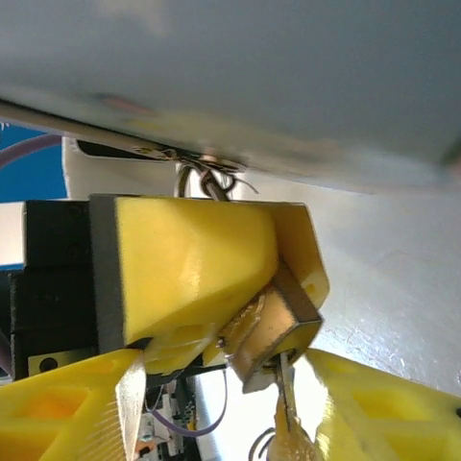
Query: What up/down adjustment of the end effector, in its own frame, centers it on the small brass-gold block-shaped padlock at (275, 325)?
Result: up: 2.0 centimetres
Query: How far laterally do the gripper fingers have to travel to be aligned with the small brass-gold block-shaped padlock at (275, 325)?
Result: right: 1.1 centimetres
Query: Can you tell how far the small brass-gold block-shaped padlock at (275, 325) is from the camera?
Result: about 7.8 centimetres
